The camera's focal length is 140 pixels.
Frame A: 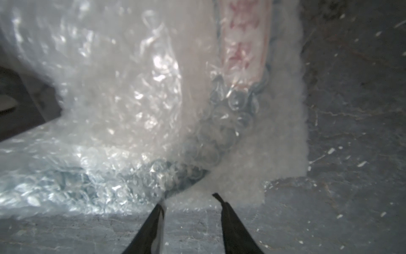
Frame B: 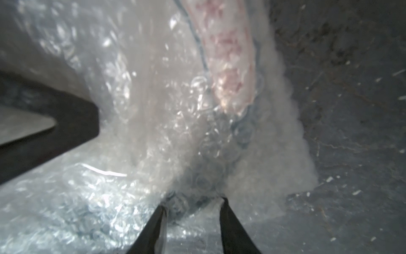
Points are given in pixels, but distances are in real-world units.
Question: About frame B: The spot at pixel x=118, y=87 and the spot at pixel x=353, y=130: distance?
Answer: roughly 158 mm

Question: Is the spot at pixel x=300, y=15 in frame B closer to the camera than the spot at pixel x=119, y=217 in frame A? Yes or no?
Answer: yes

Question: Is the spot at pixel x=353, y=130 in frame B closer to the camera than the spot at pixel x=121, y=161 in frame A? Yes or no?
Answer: no

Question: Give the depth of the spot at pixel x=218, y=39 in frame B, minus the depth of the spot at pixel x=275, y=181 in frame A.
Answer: -54 mm

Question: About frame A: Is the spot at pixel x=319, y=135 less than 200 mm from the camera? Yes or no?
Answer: yes

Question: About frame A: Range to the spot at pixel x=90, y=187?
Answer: roughly 85 mm

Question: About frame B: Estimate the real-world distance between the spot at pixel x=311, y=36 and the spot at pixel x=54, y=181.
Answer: roughly 167 mm

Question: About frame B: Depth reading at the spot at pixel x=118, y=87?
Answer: roughly 68 mm

